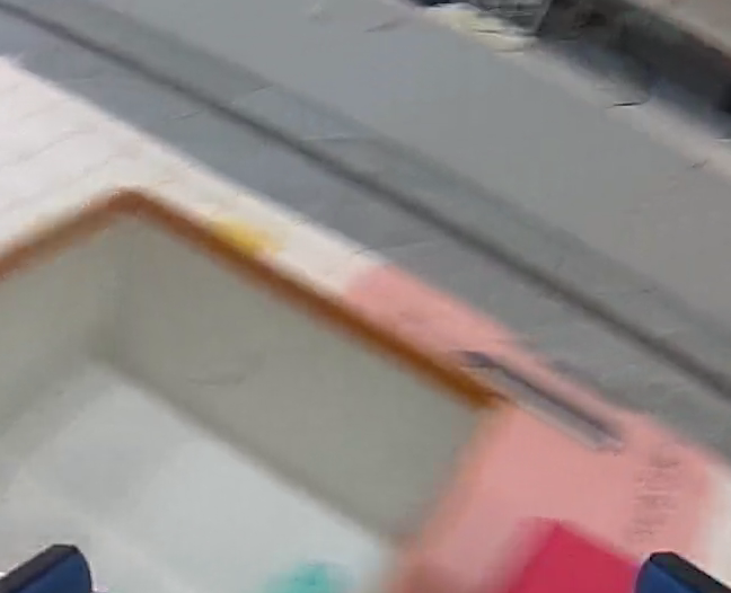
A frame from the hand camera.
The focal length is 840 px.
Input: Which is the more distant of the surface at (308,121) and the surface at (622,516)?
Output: the surface at (308,121)
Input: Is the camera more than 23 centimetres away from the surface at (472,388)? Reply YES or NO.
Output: YES
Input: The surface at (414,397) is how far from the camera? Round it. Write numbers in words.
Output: thirty-seven centimetres
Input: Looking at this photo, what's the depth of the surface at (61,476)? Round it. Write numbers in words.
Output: thirty-eight centimetres
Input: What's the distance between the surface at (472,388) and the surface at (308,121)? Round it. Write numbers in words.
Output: one hundred fifty centimetres
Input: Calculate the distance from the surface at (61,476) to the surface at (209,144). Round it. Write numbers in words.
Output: one hundred twenty-five centimetres
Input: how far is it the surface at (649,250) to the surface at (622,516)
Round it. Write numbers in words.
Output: one hundred twenty-five centimetres
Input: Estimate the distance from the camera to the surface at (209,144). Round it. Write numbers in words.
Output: one hundred fifty-seven centimetres
